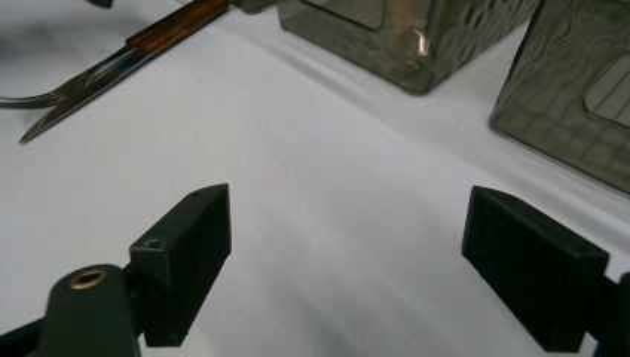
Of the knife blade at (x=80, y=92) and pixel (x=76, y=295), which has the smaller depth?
pixel (x=76, y=295)
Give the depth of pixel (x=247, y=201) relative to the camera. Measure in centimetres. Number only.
16.4
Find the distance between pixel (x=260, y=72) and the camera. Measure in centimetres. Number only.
23.7
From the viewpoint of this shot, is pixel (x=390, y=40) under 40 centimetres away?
yes
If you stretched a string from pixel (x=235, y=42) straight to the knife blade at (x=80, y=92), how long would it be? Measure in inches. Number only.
4.8
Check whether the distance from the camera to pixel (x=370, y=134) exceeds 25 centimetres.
no
